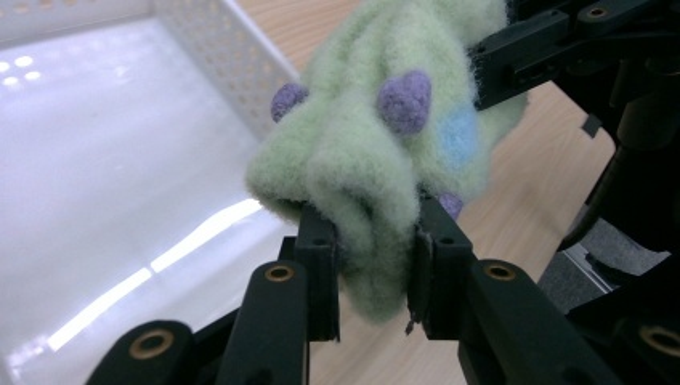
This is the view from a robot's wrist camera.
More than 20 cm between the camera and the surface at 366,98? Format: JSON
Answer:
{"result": false}
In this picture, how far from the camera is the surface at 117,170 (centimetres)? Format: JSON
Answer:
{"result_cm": 23.7}
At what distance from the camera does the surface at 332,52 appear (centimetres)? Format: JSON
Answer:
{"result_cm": 11.5}
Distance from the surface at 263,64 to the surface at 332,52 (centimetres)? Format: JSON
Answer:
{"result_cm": 12.9}
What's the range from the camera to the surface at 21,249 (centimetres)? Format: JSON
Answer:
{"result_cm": 19.9}
